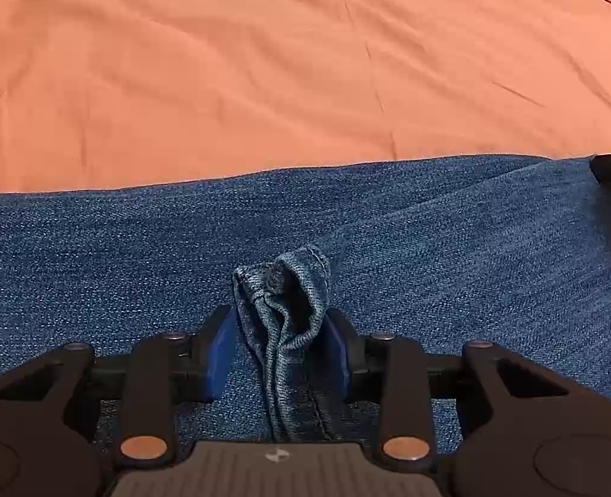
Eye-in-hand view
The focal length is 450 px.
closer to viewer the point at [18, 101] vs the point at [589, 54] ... The point at [18, 101]
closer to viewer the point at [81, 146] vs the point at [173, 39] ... The point at [81, 146]
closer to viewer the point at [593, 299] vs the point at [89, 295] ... The point at [89, 295]
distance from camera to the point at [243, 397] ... 0.136 m
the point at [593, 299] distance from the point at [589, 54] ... 0.379 m
